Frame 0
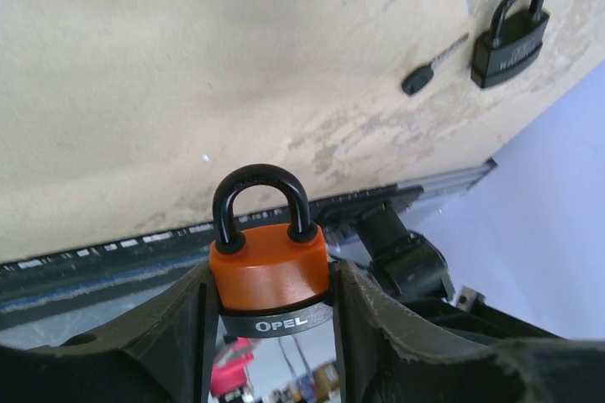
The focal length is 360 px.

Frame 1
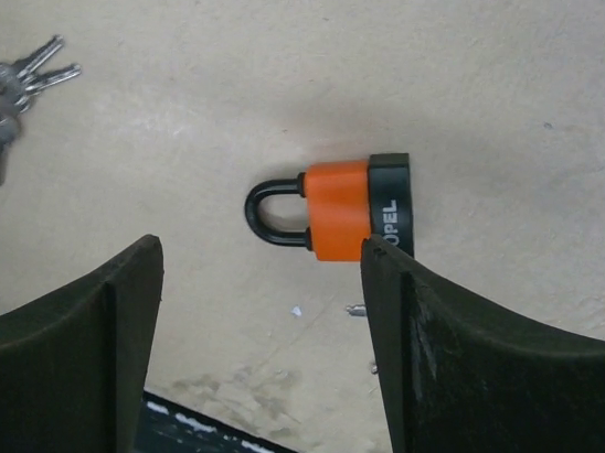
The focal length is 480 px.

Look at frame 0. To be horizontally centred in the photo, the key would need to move left.
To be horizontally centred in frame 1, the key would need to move right.
